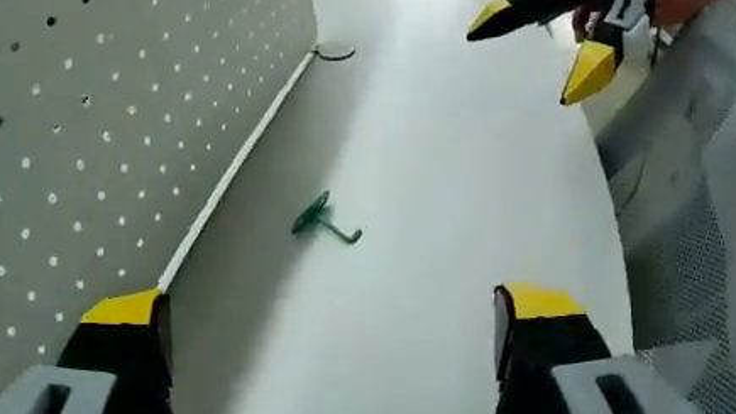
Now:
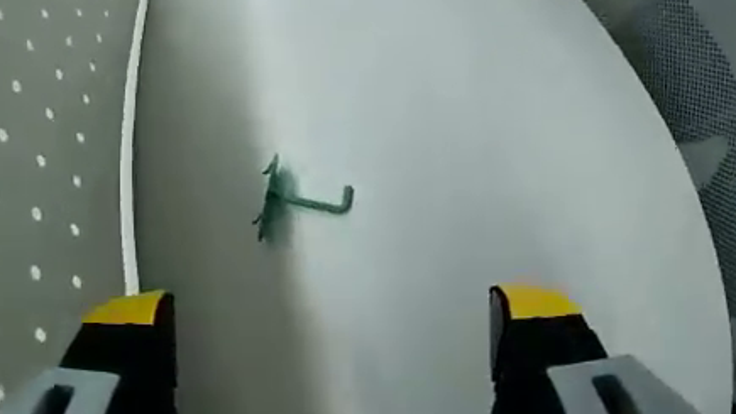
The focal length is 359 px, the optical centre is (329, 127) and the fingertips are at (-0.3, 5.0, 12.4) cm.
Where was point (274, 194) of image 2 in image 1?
[314, 216]
